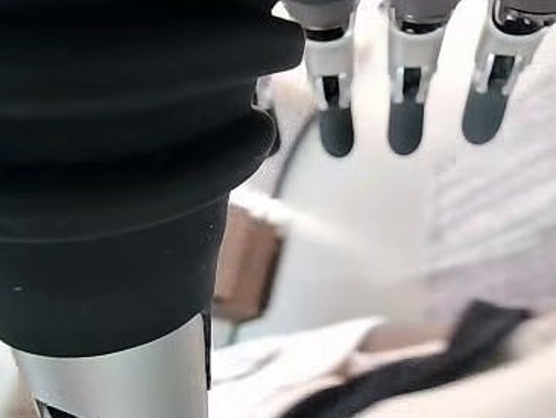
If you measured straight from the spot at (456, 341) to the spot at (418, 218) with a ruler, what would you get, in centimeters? 72.3
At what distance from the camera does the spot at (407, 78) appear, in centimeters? 15.4
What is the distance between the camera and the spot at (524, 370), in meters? 0.378
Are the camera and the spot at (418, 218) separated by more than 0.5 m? Yep
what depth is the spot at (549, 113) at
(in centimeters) 93.3
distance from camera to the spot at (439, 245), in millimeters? 1092
